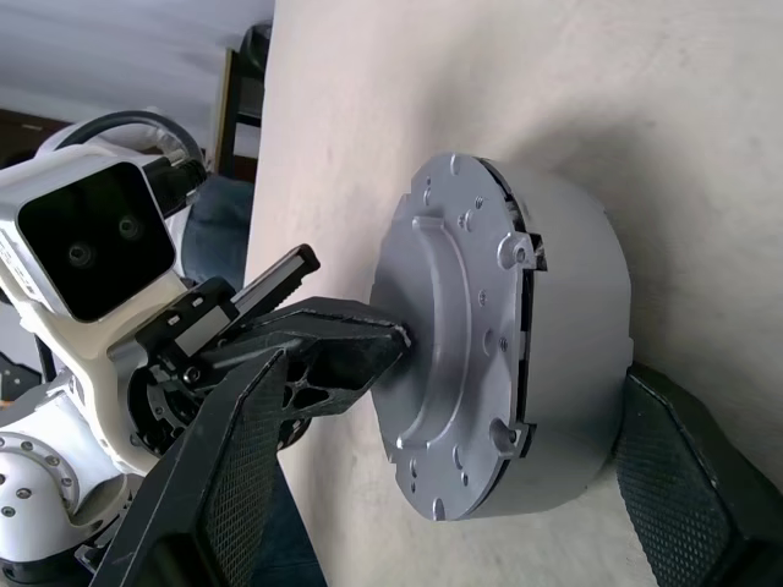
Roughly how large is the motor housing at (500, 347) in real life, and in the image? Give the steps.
Physical size ~ 7.0 cm
Edges: (498, 515), (503, 164)
Size in the image = sqrt((503 - 498)**2 + (515 - 164)**2) = 351 px
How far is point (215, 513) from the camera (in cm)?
6.3
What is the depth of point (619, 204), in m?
0.10
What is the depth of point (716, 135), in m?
0.09
